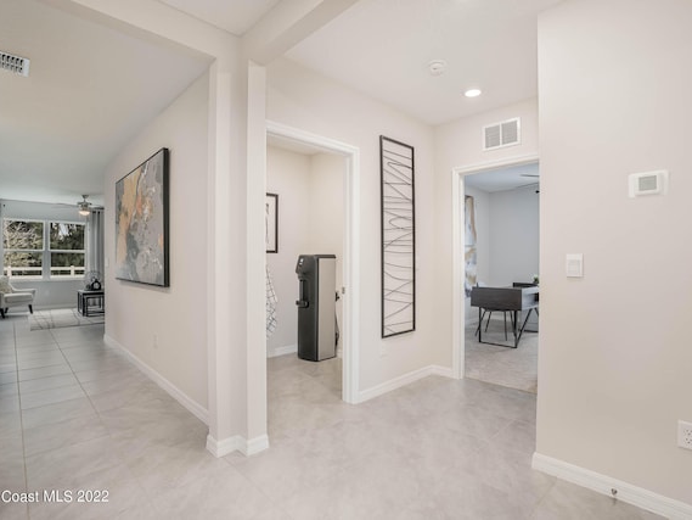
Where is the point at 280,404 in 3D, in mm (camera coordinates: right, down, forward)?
(-523, 1150, 3005)

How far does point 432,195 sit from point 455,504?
109 inches

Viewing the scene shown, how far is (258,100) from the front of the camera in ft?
7.51

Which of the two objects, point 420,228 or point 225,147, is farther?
point 420,228

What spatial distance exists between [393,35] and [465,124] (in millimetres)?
1546

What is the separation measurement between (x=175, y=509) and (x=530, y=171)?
6084 millimetres

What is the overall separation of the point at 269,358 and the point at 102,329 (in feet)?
11.9

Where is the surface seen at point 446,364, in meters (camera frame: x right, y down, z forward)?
(1.02, 1.05, 3.83)

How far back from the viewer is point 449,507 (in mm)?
1769

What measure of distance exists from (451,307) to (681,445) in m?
2.15

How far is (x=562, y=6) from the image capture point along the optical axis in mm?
2039

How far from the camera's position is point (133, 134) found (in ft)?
13.1

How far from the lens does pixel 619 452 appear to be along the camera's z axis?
6.12 ft

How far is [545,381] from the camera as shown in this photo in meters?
2.09

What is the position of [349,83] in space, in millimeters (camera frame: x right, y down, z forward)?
(27, -1387, 2981)

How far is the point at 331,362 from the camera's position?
4.29 m

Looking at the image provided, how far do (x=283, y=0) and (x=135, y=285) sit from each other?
3.24 m

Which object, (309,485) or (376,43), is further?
(376,43)

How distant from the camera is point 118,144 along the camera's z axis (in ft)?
14.1

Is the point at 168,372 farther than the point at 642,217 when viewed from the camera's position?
Yes

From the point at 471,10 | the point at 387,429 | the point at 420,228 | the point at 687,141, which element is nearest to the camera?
the point at 687,141

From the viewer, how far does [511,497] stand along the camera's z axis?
1.85m

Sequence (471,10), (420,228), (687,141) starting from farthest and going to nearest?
1. (420,228)
2. (471,10)
3. (687,141)
